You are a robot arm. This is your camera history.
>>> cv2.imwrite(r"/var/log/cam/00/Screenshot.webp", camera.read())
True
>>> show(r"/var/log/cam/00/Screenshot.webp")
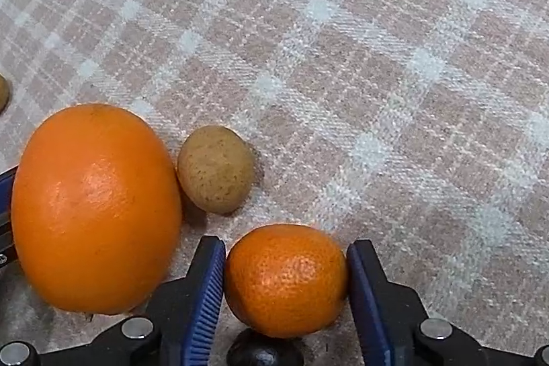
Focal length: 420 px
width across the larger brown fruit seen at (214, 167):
3 cm.
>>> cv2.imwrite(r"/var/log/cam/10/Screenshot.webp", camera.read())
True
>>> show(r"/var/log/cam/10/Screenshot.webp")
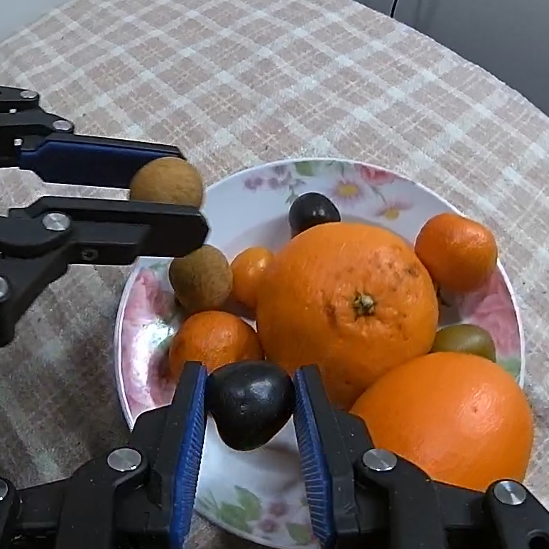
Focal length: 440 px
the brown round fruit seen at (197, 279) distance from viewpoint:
18 cm.
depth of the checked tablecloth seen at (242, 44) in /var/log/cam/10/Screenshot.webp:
32 cm.
